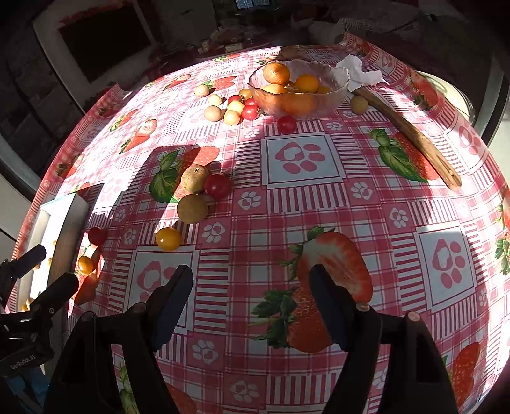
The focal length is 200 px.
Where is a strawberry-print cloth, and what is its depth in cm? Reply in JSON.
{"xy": [399, 223], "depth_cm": 12.4}
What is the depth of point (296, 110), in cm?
17.6
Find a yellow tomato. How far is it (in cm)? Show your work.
Pixel: (167, 236)
Endpoints: (168, 227), (168, 251)
Span in pixels = 251 - 227 = 24 px
True span ≈ 1.9 cm
Depth = focal length · true span / span in pixels = 200 · 1.9 / 24 = 15.8 cm
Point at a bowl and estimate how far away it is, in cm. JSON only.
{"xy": [300, 105], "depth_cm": 16.9}
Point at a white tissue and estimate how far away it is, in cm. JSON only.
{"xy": [360, 78], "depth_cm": 20.7}
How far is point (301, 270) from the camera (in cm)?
12.7
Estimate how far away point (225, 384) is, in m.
0.096
